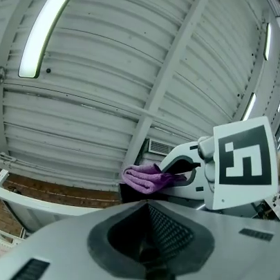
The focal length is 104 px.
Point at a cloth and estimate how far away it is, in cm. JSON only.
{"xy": [143, 177], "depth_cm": 16.7}
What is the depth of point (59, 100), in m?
0.947
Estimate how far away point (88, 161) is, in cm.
143.5
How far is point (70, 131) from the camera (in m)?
1.160
